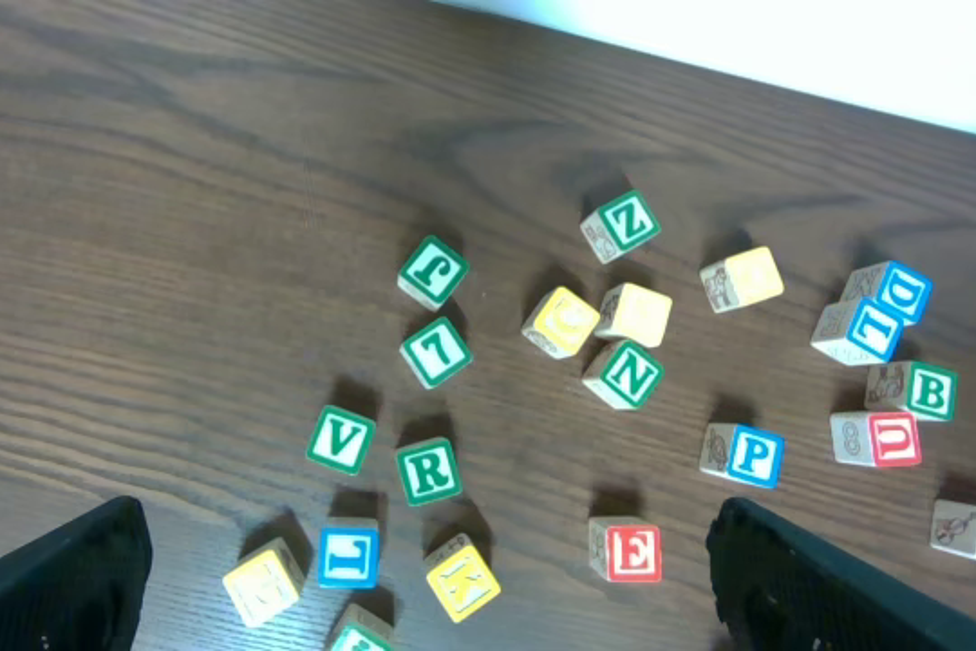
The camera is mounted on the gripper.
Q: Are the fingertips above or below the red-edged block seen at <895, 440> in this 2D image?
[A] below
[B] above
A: [A] below
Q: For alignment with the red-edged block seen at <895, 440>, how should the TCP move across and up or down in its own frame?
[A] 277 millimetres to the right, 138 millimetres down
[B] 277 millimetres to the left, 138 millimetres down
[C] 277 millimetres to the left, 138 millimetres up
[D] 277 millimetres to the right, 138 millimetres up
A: [A] 277 millimetres to the right, 138 millimetres down
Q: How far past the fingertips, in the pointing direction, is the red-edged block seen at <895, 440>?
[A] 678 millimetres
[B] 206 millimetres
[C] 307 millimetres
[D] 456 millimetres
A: [B] 206 millimetres
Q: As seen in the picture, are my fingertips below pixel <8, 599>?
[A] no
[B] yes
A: [A] no
